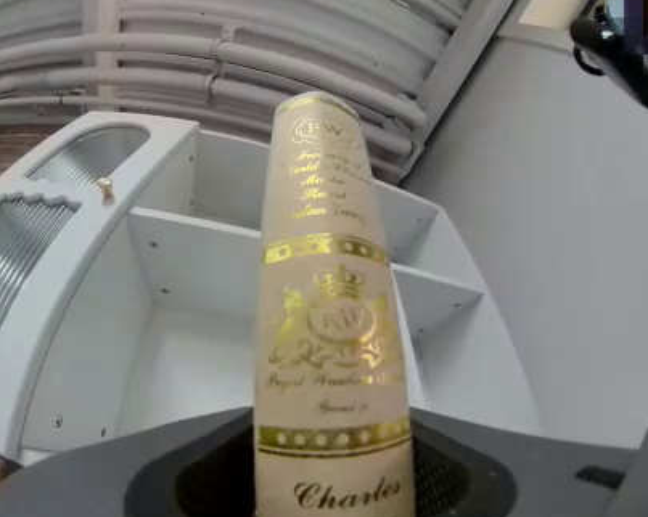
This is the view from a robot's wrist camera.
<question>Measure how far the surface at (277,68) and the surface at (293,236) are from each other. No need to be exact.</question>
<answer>About 128 centimeters</answer>
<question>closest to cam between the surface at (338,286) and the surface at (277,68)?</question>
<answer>The surface at (338,286)</answer>
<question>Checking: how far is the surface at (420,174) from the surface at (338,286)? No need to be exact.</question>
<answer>About 158 centimeters</answer>
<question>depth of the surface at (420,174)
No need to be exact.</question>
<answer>About 143 centimeters</answer>
